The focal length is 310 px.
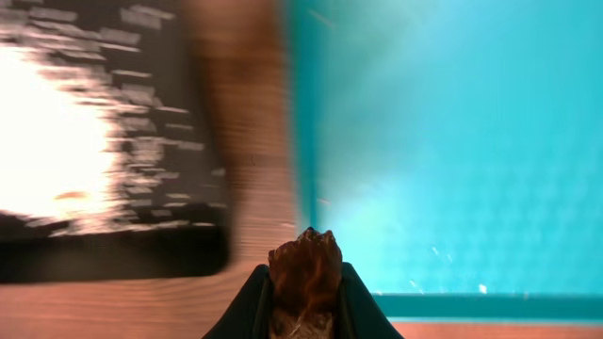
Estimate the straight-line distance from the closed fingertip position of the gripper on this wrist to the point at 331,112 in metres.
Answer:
0.108

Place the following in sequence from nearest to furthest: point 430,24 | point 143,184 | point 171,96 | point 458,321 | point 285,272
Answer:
point 285,272, point 430,24, point 171,96, point 143,184, point 458,321

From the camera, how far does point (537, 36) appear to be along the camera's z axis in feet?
0.503

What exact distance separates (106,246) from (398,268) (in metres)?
0.222

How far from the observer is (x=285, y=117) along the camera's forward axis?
7.10 inches

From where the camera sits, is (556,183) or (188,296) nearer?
(556,183)

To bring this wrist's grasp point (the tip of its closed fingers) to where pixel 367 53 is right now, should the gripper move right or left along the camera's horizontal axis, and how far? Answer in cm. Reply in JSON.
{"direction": "right", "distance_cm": 3.5}

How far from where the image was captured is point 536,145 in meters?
0.179

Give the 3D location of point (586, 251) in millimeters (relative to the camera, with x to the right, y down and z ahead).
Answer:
(199, 57, 213)

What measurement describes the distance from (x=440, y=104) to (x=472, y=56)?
28 mm

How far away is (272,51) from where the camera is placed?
0.164m

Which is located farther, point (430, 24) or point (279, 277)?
point (430, 24)

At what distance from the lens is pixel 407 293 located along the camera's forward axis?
0.239 metres

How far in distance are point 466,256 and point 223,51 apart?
21.3 cm

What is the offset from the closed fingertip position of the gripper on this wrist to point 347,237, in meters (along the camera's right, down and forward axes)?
(0.033, 0.014, 0.122)

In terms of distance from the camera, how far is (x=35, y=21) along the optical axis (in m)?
0.161

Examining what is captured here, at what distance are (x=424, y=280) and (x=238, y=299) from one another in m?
0.203

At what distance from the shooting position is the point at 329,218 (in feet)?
0.693

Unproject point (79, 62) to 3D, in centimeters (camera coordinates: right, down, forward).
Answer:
(-12.5, -6.1, 17.0)

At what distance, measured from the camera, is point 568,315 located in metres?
0.228

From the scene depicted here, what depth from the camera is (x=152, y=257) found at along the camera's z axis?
9.25 inches

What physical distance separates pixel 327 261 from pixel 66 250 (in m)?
0.248

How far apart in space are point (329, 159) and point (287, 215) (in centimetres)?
5.1

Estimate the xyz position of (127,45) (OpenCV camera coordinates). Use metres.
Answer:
(-0.095, -0.068, 0.165)

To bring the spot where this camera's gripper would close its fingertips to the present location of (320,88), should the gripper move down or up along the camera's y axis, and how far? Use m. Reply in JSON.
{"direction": "up", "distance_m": 0.079}

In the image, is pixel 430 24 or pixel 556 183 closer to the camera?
pixel 430 24

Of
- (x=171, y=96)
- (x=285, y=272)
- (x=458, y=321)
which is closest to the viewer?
(x=285, y=272)
